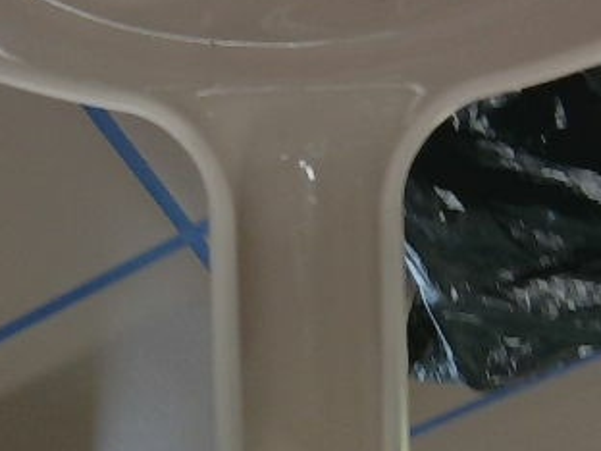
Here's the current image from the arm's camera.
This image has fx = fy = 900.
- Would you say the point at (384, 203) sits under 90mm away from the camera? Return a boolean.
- false
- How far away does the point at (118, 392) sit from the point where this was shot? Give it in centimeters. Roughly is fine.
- 61cm
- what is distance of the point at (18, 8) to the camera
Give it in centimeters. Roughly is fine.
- 19cm
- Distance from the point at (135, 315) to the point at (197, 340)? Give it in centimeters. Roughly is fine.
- 5cm
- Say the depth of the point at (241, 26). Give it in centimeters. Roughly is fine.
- 20cm
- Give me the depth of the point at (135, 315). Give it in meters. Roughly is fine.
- 0.57m
